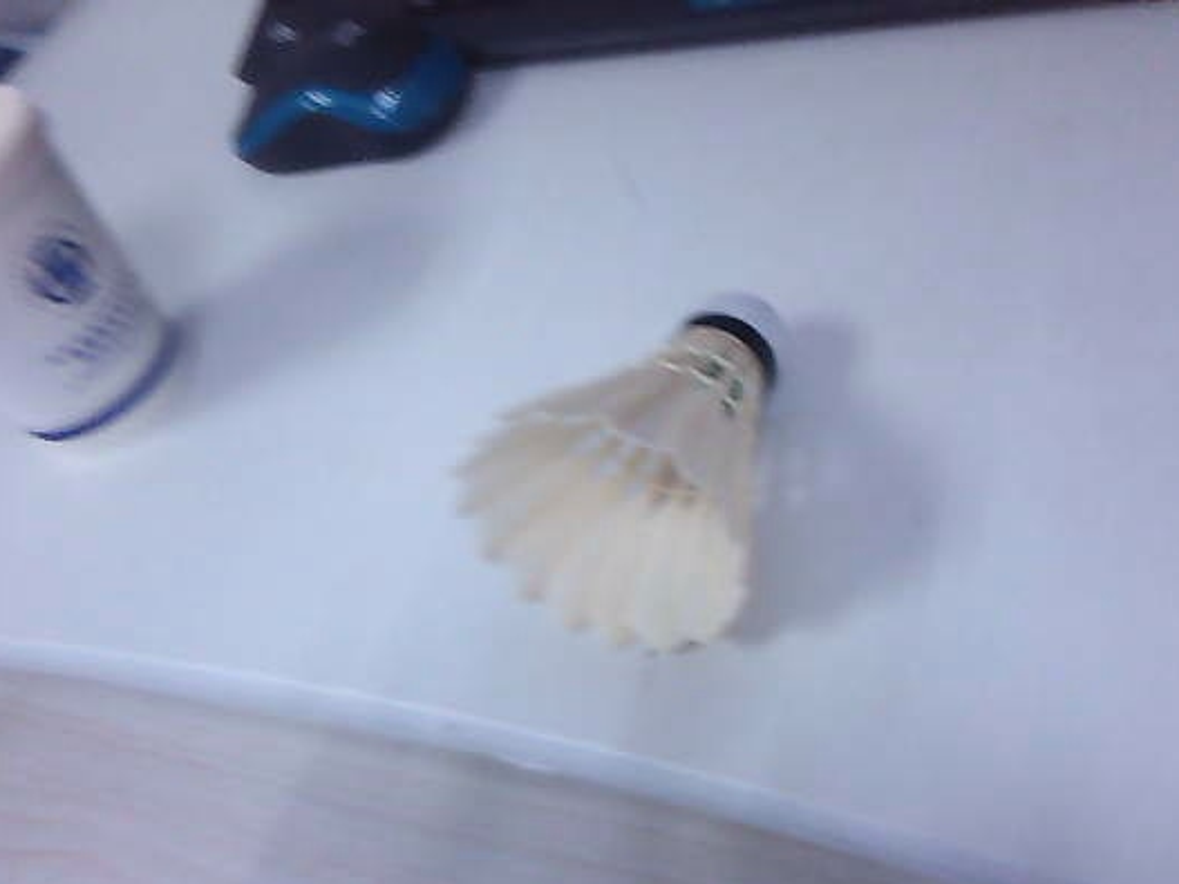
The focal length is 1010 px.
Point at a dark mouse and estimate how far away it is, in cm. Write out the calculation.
Position in the image: (368, 90)
Edges: (252, 105), (469, 72)
Apparent size = sqrt((469 - 252)^2 + (105 - 72)^2) = 219 px
True size ≈ 8.5 cm
Depth = focal length * true size / apparent size = 1010 * 8.5 / 219 = 39.2 cm
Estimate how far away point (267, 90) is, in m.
0.40
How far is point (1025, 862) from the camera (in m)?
0.17
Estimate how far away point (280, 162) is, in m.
0.39
